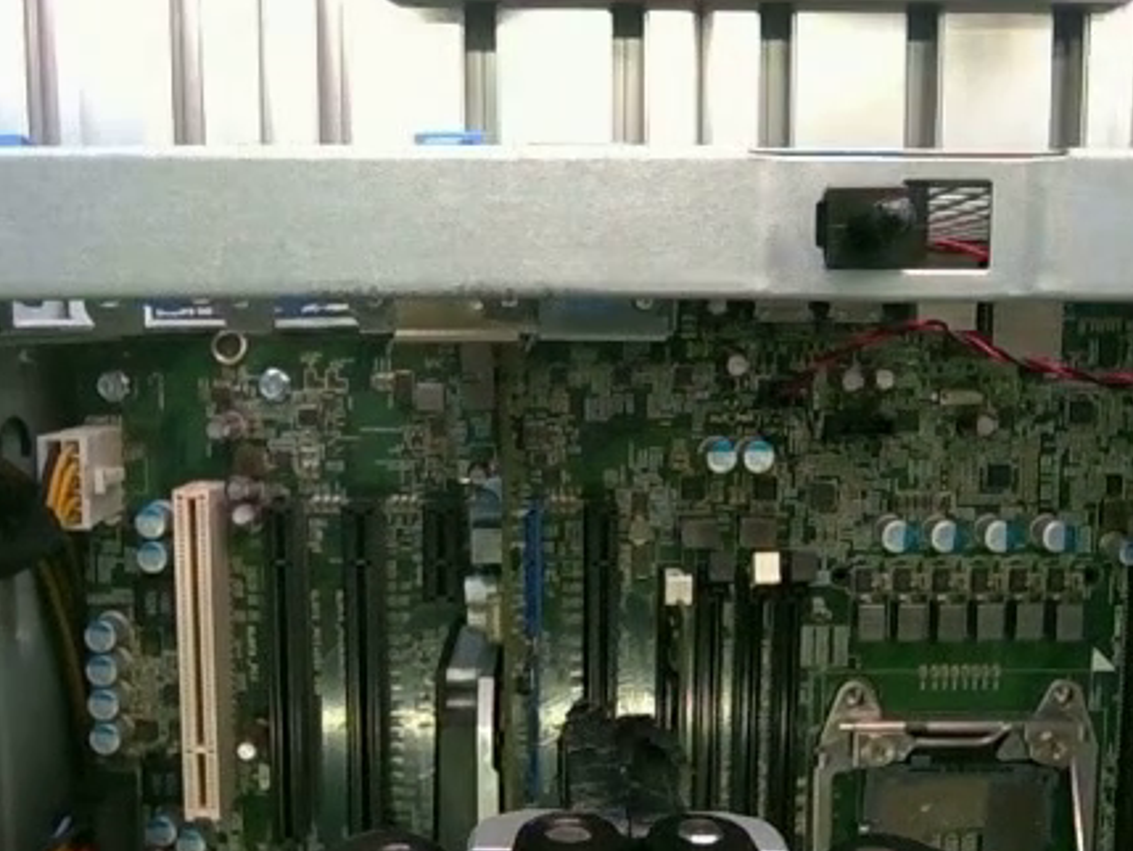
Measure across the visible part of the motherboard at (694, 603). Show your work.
Real span: about 27.5 cm
Opposite edges: (90, 609), (1128, 600)
Span in pixels = sqrt((1128 - 90)^2 + (609 - 600)^2) = 1038 px
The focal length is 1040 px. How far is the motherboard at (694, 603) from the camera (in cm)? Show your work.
Depth = focal length * real span / span in pixels = 1040 * 27.5 / 1038 = 27.6 cm
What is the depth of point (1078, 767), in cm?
27.6
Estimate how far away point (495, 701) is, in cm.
20.9
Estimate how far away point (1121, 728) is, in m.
0.276
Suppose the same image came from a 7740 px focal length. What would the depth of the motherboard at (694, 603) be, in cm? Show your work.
Depth = focal length * real span / span in pixels = 7740 * 27.5 / 1038 = 205.1 cm
